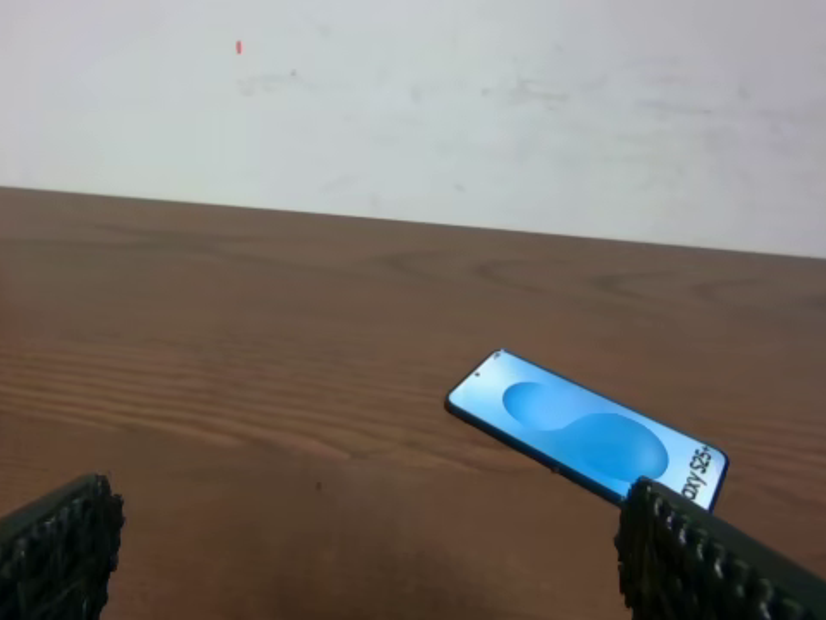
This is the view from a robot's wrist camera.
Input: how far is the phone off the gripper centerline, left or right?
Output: Right: 127 mm.
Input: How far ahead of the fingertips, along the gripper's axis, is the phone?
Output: 197 mm.
